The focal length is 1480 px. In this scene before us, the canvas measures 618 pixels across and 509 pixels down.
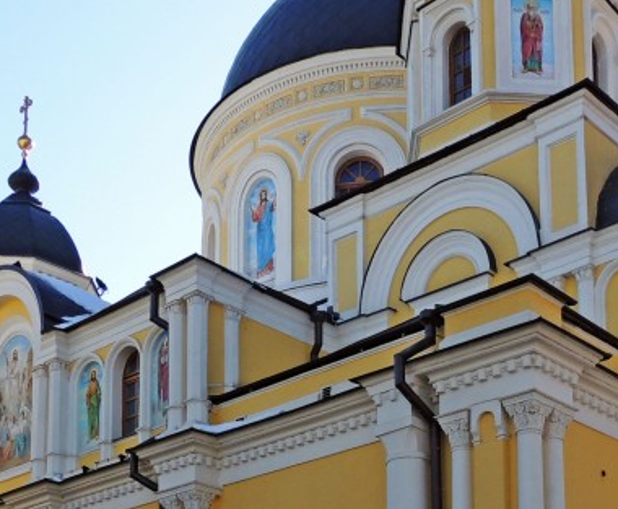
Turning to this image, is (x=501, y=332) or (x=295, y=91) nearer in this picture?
(x=501, y=332)

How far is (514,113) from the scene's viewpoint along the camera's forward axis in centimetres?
1816

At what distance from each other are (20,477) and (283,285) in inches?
206

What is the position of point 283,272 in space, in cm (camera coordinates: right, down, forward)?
(-40, 29, 2395)

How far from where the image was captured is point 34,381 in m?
21.3

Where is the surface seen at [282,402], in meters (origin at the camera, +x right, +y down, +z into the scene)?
(-0.31, 1.72, 17.18)

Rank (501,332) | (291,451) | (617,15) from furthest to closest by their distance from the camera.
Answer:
(617,15), (291,451), (501,332)

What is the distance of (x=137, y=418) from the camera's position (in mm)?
19650

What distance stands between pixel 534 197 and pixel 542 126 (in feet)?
2.75

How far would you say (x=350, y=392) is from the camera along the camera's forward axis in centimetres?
1557

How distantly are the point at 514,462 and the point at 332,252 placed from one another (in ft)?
21.2

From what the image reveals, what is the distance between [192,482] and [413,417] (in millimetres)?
3767

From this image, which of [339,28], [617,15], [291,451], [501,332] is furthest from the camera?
[339,28]

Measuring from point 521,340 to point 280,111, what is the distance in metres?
11.9

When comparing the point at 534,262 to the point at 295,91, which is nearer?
the point at 534,262

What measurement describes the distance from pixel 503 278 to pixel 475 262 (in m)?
0.59

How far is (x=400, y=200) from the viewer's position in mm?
18961

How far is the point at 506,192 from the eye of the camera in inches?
693

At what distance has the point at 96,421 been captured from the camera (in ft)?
66.5

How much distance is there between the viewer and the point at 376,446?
15.4 metres

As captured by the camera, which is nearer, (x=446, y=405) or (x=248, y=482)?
(x=446, y=405)

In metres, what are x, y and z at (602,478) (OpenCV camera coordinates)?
(2.95, 2.26, 14.62)

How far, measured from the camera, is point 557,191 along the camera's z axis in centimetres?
1700
